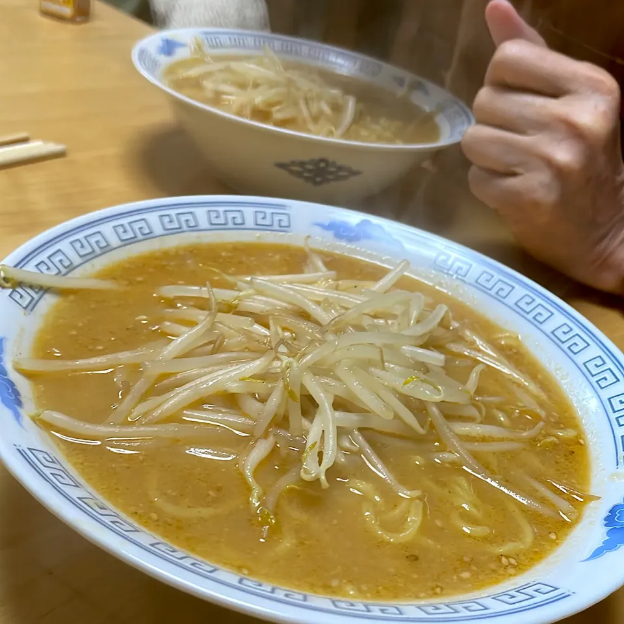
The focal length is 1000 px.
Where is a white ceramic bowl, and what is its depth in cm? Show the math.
Pixel: (290, 148)
Edges: (137, 67), (457, 140)
Size in the image = sqrt((457 - 137)^2 + (140 - 67)^2) = 328 px
True size ≈ 20.5 cm
Depth = focal length * true size / size in the image = 1000 * 20.5 / 328 = 62.5 cm
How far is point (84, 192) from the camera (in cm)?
61.1
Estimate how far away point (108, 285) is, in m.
0.512
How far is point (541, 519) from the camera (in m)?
0.457
